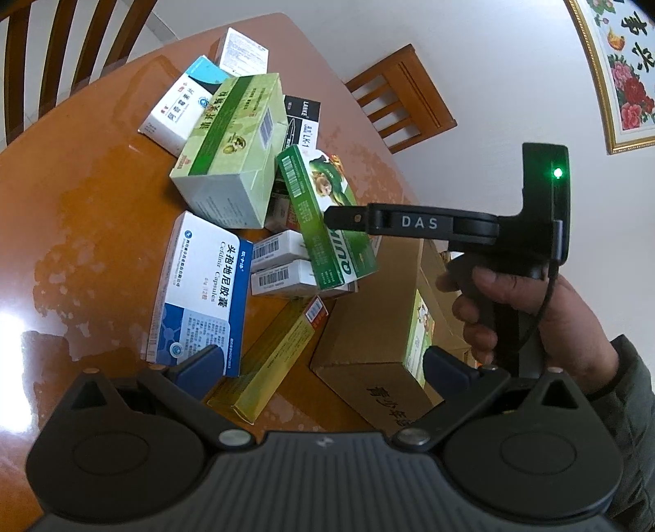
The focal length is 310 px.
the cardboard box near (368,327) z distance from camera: 12.1 inches
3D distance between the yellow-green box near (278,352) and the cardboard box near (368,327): 4.3 inches
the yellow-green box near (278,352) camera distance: 9.4 inches
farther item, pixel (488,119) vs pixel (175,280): pixel (488,119)
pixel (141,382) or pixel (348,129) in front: pixel (141,382)
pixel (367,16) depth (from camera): 31.8 inches
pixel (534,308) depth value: 6.5 inches
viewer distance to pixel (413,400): 11.8 inches
